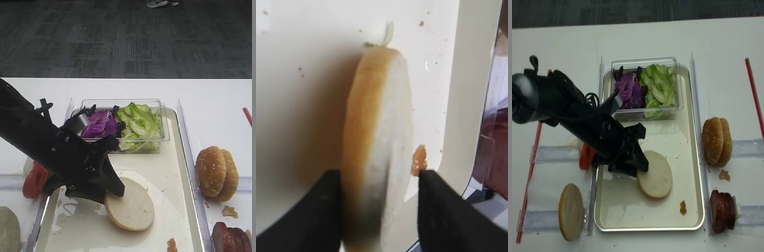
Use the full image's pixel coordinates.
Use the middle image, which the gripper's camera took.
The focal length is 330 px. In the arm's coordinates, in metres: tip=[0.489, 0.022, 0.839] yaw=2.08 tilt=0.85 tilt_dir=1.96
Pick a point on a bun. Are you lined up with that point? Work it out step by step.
Bun: pixel (374, 153)
Going straight down, the gripper lands at: (299, 147)
Offset right in the image ≈ -0.005 m, ignoring height (the point only appears right of the landing spot because of the viewpoint)
Offset up in the image ≈ 0.020 m
Image right, in the arm's axes = (cos(yaw), sin(yaw)) = (cos(2.08), sin(2.08)) = (-0.487, 0.873)
Image up, in the arm's axes = (-sin(yaw), cos(yaw)) = (-0.873, -0.487)
Move = offset right × image right + offset up × image up = -0.005 × (-0.487, 0.873) + 0.020 × (-0.873, -0.487) = (-0.015, -0.014) m
New position = tip + move = (0.489, 0.022) + (-0.015, -0.014) = (0.474, 0.008) m
Distance to move = √((-0.015)² + (-0.014)²) = 0.021 m
Lined up (within 0.02 m)? 0.021 ≥ 0.02, so no
